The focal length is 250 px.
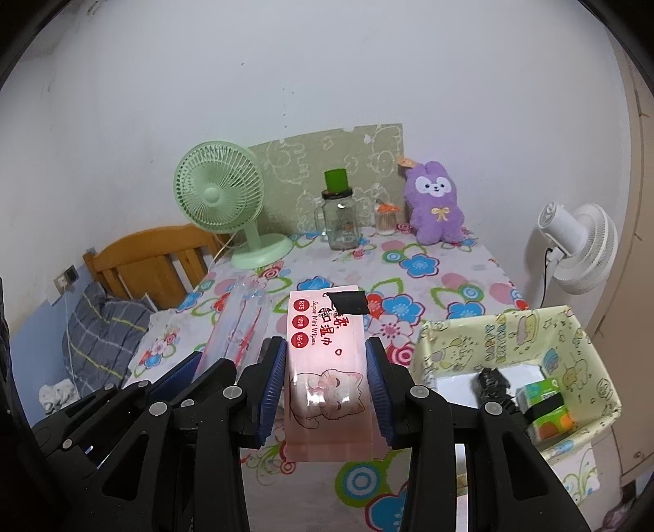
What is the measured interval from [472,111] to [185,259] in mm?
1023

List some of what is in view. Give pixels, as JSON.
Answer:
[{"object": "storage bin", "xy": [588, 348]}]

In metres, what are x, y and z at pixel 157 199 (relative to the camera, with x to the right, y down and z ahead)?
(-0.593, -0.285, 0.715)

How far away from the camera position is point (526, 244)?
648mm

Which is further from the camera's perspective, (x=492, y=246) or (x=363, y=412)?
(x=492, y=246)

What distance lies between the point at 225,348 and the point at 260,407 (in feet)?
0.297

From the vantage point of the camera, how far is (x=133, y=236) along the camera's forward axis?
0.772 meters

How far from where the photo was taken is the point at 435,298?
39.7 centimetres

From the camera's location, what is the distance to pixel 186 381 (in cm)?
12.2

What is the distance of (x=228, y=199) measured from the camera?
0.472 m

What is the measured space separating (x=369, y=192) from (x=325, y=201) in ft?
0.551

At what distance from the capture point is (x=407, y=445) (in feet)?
0.213

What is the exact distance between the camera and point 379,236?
630mm

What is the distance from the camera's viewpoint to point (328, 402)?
0.104m

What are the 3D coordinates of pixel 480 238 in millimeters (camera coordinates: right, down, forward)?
(484, -130, 670)

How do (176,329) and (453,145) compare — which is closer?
(176,329)

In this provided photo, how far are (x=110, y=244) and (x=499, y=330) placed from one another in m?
1.332

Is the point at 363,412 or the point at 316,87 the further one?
the point at 316,87
